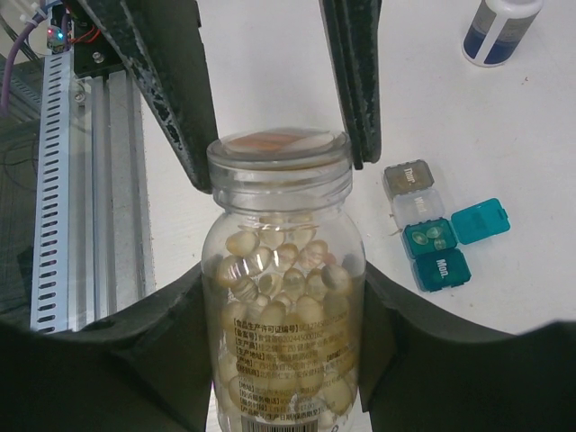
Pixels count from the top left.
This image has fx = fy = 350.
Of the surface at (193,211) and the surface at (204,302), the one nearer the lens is the surface at (204,302).
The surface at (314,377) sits 97 mm from the camera.
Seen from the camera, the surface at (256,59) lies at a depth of 406 mm.
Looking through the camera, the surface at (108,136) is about 397 mm away.
